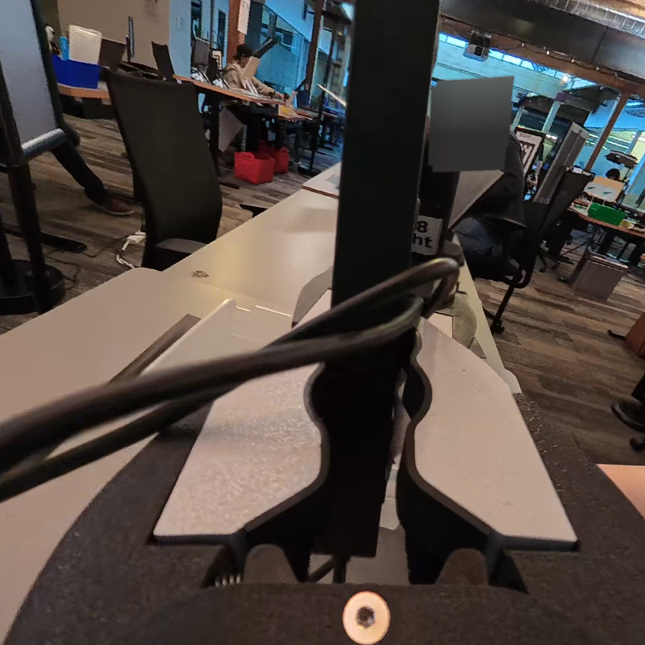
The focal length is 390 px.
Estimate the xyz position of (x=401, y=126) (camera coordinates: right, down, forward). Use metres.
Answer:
(0.020, -0.047, 0.095)

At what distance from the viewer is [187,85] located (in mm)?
1428

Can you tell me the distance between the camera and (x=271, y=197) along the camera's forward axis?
170.39 inches

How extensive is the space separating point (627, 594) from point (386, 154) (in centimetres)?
9.8

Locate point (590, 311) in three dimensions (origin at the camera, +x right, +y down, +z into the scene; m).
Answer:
(2.551, -0.093, 3.355)

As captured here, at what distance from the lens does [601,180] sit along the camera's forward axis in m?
4.33

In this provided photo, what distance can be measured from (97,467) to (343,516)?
36.1 cm

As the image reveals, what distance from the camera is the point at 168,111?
51.78 inches

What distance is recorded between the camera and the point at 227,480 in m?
0.07

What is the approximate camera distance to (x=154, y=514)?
67mm

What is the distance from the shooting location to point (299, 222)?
1384mm

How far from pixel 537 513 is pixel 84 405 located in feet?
0.26

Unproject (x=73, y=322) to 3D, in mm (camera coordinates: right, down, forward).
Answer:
(-345, 4, 601)

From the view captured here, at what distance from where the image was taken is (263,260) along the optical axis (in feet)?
3.35

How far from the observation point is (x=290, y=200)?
1647 millimetres
